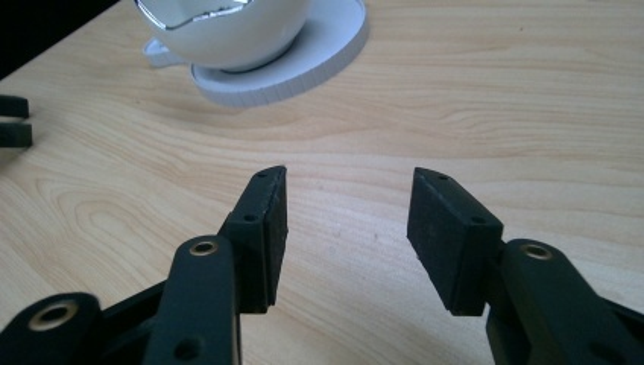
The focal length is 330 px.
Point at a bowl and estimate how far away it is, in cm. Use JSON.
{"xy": [228, 29], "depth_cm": 22.0}
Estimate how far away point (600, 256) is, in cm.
13.1
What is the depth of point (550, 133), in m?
0.17
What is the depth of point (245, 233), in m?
0.07
